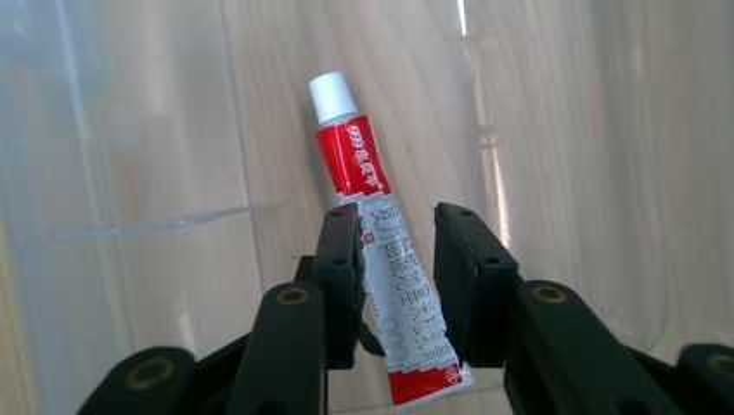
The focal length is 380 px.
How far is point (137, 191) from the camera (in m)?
0.154
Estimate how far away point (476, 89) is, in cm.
15.5
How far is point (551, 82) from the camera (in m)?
0.155
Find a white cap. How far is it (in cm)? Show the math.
Location: (334, 106)
Endpoints: (324, 74), (338, 117)
Size in the image = √((338 - 324)² + (117 - 74)²) = 45 px
Actual size ≈ 1.7 cm
Distance from the camera = focal length · actual size / size in the image = 380 · 1.7 / 45 = 14.4 cm
